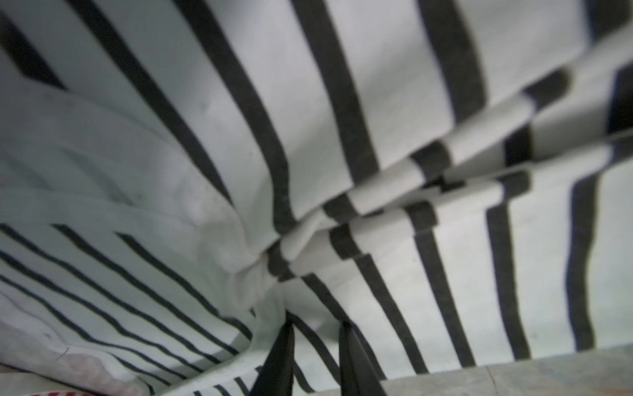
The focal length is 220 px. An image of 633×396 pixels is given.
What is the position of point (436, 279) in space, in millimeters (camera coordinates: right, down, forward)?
(44, 25, 79)

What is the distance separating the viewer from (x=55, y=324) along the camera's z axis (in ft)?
0.391

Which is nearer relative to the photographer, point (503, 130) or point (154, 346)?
point (503, 130)

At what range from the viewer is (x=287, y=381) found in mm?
71

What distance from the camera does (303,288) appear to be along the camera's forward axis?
0.087m

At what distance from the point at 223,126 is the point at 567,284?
4.55 inches

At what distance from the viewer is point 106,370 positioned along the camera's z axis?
14.5 cm

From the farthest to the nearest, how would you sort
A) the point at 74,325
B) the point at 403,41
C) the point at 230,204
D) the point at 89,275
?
1. the point at 74,325
2. the point at 89,275
3. the point at 230,204
4. the point at 403,41

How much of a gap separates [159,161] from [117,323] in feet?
0.338

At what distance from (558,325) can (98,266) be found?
18.6 cm

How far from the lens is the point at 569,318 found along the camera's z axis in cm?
8.0

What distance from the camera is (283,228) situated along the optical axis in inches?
2.77

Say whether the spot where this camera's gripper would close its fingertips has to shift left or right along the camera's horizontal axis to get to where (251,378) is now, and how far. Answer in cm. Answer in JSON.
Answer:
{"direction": "left", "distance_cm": 3.5}

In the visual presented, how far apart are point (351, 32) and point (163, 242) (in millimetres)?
87

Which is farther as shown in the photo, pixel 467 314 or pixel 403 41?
pixel 467 314

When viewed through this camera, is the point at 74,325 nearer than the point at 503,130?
No

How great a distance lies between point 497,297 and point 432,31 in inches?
3.32

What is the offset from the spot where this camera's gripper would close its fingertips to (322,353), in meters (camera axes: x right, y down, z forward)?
(0.005, 0.016, 0.012)

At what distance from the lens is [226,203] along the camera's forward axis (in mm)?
72

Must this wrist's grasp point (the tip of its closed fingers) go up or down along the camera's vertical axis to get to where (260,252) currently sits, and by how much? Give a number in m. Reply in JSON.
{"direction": "up", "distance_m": 0.035}

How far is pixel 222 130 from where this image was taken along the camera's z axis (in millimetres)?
59

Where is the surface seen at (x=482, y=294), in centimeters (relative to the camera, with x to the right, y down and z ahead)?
(6.1, 3.1, 8.0)

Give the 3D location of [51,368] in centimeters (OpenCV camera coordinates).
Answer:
(-17.6, 10.4, 14.9)

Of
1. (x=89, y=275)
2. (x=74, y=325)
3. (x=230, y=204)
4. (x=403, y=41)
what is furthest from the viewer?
(x=74, y=325)

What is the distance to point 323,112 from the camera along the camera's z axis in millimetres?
54

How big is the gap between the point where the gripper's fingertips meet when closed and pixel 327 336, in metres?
0.010
